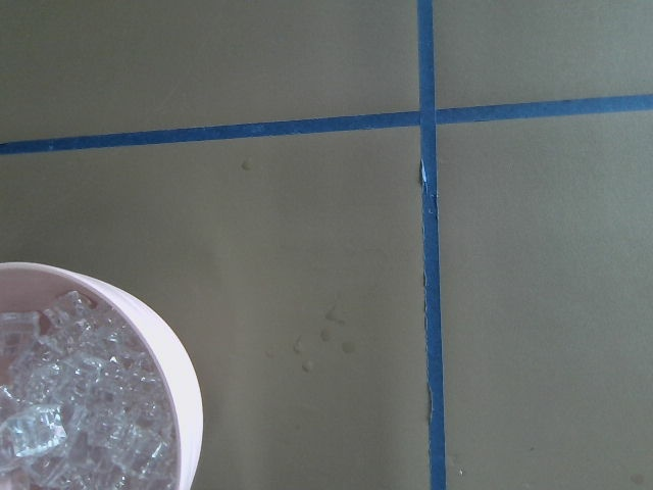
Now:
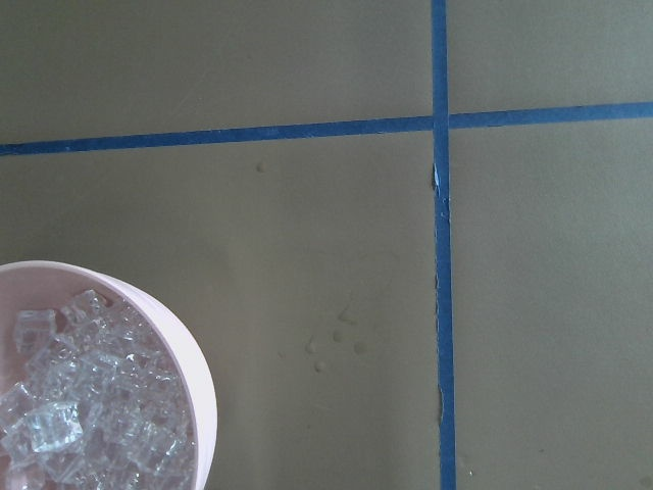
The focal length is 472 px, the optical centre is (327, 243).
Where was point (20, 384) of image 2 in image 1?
[4, 387]
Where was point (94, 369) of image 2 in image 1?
[77, 371]
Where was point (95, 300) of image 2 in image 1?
[79, 301]
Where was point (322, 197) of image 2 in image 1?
[309, 195]
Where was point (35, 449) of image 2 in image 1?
[17, 454]
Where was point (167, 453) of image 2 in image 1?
[153, 456]
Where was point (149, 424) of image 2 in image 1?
[134, 426]
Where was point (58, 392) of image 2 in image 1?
[41, 395]
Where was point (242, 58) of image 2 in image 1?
[226, 54]
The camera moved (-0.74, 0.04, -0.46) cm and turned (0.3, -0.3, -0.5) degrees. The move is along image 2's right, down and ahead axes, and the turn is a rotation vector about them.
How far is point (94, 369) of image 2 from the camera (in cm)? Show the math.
In image 1: (77, 371)
Lens distortion: small
Corrected for the turn = (77, 371) rotated by (-0.3, 0.3, 0.5) degrees = (79, 371)
Parallax in x = 79 - 94 = -15 px
Pixels from centre = 79 - 327 = -248 px
Depth = (focal length · move right - pixels from centre · move ahead) / parallax = (472 · (-0.74) - (-248) · (-0.46)) / (-15) = (-349.28 - 114.08) / (-15) = -463.36 / (-15) = 30.9 cm
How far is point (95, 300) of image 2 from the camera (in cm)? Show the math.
In image 1: (79, 301)
Lens distortion: small
Corrected for the turn = (79, 301) rotated by (-0.3, 0.3, 0.5) degrees = (81, 301)
Parallax in x = 81 - 95 = -14 px
Pixels from centre = 81 - 327 = -246 px
Depth = (focal length · move right - pixels from centre · move ahead) / parallax = (472 · (-0.74) - (-246) · (-0.46)) / (-14) = (-349.28 - 113.16) / (-14) = -462.44 / (-14) = 33.0 cm
